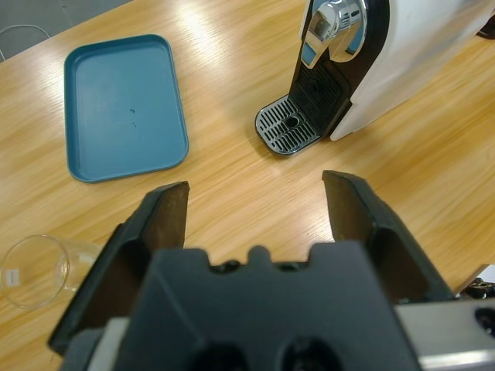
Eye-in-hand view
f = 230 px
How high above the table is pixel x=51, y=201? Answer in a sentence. Pixel x=51, y=201 is 0.000 m above the table.
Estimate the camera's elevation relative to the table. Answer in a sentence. The camera is 0.319 m above the table.
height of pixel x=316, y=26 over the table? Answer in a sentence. Relative to the table, the height of pixel x=316, y=26 is 0.165 m.
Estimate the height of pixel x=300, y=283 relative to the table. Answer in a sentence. Pixel x=300, y=283 is 0.266 m above the table.
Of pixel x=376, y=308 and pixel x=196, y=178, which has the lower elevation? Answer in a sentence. Of pixel x=376, y=308 and pixel x=196, y=178, pixel x=196, y=178 is lower.
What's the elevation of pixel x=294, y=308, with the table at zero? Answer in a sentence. Measured up from the table, pixel x=294, y=308 is at 0.270 m.
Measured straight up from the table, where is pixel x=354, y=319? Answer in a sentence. Measured up from the table, pixel x=354, y=319 is at 0.272 m.
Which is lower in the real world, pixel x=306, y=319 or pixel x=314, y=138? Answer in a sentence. The one that's lower is pixel x=314, y=138.
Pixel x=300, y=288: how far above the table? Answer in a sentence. Pixel x=300, y=288 is 0.267 m above the table.
